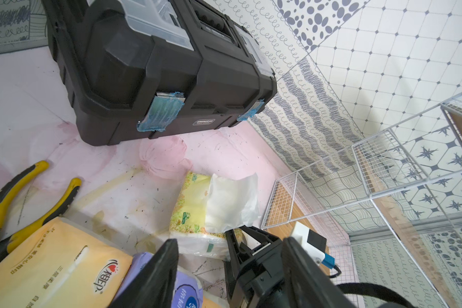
sideways alignment to the pale yellow-green pack seen at [197, 210]:
0.045 meters to the left
shift to point the gripper at the big black toolbox seen at [160, 67]:
0.075 meters to the left, 0.079 meters up
the big black toolbox seen at [160, 67] forward offset from the jaw tips along the tool axis:
0.142 meters
forward distance from fingertips along the tool axis to the pale yellow-green pack seen at [197, 210]:
0.115 meters
